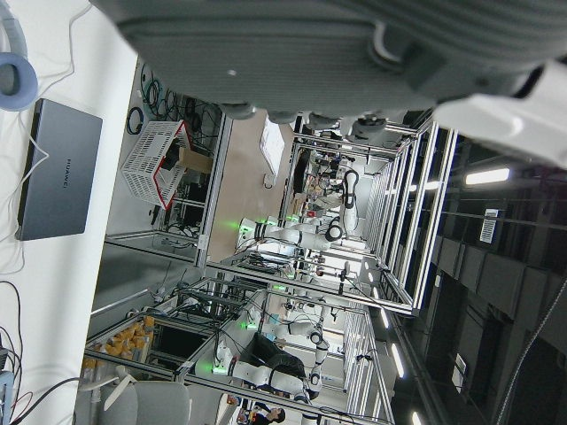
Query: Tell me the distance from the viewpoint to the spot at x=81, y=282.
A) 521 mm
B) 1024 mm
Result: B)
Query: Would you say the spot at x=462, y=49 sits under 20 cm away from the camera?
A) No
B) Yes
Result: B)
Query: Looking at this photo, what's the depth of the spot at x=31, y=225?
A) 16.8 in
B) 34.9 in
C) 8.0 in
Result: B)
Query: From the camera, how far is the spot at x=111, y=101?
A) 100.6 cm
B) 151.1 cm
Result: A)
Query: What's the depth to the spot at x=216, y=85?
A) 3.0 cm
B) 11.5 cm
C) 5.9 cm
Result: B)
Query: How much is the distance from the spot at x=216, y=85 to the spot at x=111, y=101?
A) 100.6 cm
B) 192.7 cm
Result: A)
